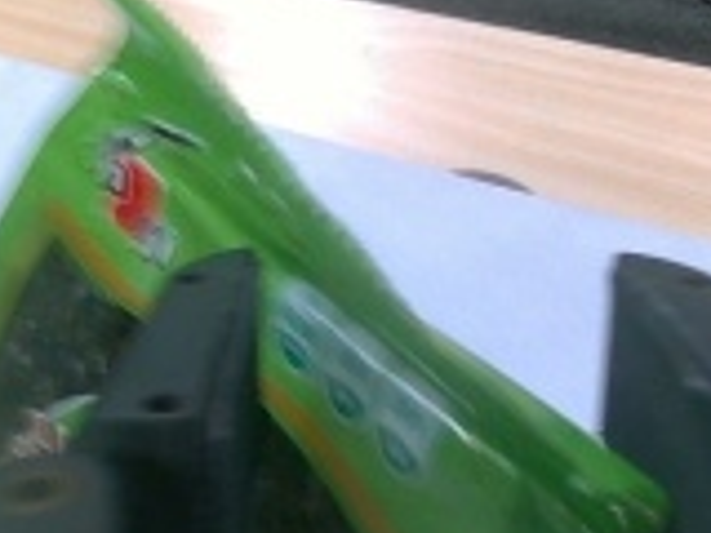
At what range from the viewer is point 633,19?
1.310 meters

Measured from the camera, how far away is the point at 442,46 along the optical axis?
1.004ft

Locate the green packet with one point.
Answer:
(139,179)

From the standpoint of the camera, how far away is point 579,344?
20.4cm

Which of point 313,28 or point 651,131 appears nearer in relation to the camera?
point 651,131

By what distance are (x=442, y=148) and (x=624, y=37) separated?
43.55 inches

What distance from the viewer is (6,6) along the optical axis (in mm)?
346

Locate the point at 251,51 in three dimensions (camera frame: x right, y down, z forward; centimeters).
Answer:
(-3.4, -7.1, 31.9)

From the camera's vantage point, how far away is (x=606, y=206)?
248mm

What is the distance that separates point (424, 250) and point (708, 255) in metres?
0.063

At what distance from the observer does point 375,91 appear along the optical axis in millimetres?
296

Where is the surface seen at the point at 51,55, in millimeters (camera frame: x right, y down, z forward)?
(-100, -70, 318)

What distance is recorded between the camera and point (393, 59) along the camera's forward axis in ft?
1.001

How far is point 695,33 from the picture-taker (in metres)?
1.270

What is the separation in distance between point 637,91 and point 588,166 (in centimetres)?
3.4
